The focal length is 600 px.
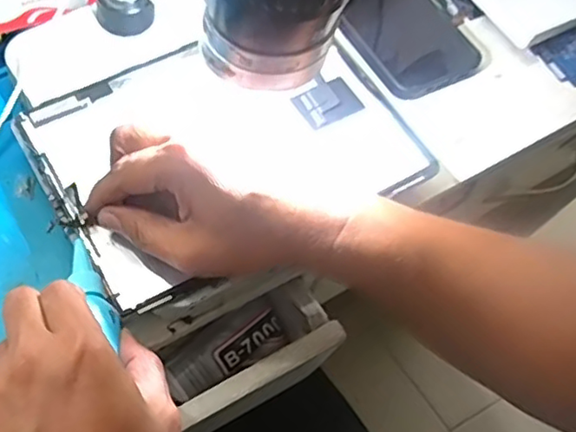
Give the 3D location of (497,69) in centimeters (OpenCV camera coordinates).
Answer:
(15.1, -10.7, 55.5)

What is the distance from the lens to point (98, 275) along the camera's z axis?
0.346 meters

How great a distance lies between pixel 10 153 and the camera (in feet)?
1.360

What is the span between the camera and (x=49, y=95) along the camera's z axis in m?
0.416

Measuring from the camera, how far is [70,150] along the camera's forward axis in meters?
0.395

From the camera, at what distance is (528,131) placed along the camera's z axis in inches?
22.21

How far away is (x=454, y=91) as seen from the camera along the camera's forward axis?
56.9 centimetres

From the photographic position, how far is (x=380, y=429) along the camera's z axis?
3.722 ft

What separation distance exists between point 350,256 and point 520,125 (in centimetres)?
28.1

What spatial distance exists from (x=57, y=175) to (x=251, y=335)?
18.4 centimetres

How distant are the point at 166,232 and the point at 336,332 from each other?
15.2 centimetres

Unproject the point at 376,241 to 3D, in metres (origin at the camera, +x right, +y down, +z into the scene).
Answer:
(0.042, 0.016, 0.343)

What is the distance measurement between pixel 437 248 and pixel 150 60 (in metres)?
0.238

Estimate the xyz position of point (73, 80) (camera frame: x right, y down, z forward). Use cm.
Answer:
(-15.6, -9.7, 42.8)

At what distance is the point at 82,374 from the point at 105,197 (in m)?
0.138

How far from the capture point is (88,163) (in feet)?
1.283

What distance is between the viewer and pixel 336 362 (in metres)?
1.134
